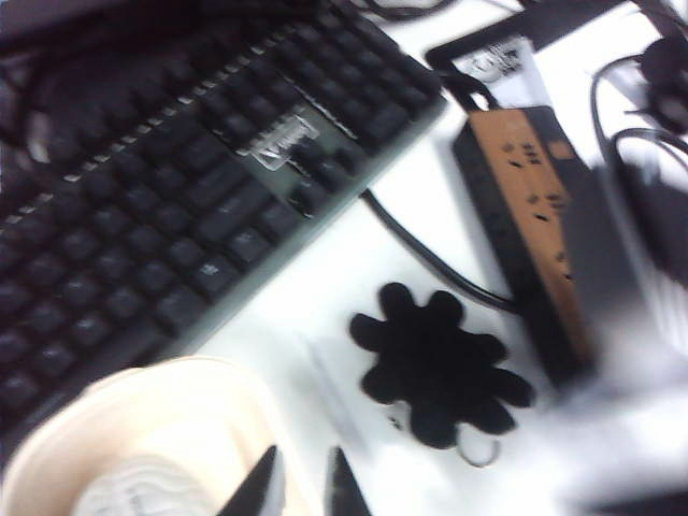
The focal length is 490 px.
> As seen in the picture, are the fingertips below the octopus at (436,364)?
Yes.
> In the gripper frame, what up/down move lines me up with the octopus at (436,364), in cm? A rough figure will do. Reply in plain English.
In the gripper frame, the vertical correction needed to align with the octopus at (436,364) is 8 cm down.
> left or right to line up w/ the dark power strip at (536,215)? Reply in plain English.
The dark power strip at (536,215) is positioned to the gripper's right.
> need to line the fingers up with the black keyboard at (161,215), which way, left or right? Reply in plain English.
Horizontally, the black keyboard at (161,215) is offset from the gripper to the left.
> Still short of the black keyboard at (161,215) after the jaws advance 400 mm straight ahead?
no
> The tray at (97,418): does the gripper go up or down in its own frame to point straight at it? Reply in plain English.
In the end effector's frame, the vertical direction toward the tray at (97,418) is down.
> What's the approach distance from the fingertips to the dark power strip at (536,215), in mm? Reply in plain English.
Projected onto the approach axis, the distance from the fingertips to the dark power strip at (536,215) comes to 219 mm.
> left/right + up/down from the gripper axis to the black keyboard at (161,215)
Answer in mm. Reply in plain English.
Aligning the claw with the black keyboard at (161,215) in the tool frame takes 94 mm left and 27 mm down.
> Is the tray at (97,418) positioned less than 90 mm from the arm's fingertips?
no
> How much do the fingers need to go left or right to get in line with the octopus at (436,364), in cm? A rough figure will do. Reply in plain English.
The left-right offset of the octopus at (436,364) with respect to the end effector is 5 cm right.
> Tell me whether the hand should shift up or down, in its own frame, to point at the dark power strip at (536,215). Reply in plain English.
In the gripper's frame, the vertical direction toward the dark power strip at (536,215) is down.
